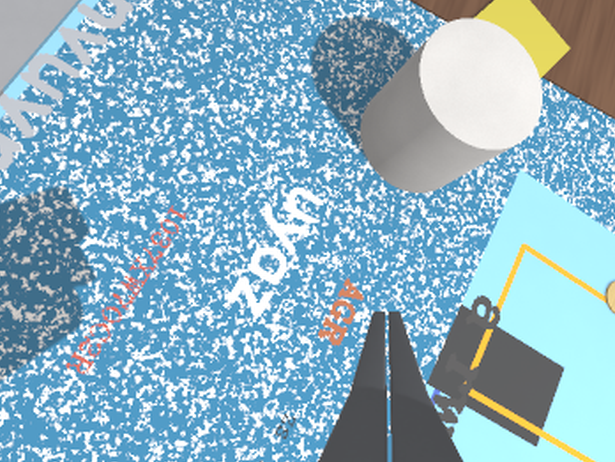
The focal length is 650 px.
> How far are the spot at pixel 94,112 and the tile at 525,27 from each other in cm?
23.1 cm
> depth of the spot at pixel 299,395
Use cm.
28.2 cm
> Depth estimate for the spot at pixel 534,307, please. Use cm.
32.2 cm
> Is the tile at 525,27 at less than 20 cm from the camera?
no
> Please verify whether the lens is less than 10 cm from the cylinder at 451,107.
no
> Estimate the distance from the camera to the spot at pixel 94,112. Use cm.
28.3 cm
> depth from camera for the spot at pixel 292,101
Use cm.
30.8 cm
